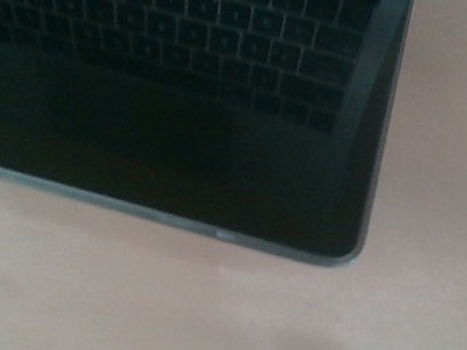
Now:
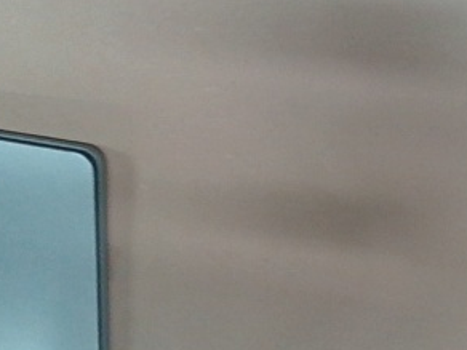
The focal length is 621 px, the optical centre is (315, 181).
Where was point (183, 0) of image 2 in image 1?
out of view
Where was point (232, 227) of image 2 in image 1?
out of view
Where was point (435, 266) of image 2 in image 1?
out of view
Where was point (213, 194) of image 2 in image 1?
out of view
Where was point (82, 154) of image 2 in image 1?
out of view
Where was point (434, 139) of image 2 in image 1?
out of view
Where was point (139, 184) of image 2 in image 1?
out of view
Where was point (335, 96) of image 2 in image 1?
out of view
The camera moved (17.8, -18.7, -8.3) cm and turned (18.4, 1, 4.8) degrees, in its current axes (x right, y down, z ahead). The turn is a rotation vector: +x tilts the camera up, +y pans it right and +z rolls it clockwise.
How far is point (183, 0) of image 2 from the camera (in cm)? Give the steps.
Match in image 1: out of view, so can't triangulate
Depth by eye: about 30.2 cm
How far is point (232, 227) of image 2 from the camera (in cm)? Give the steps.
Match in image 1: out of view, so can't triangulate
Depth by eye: about 34.1 cm
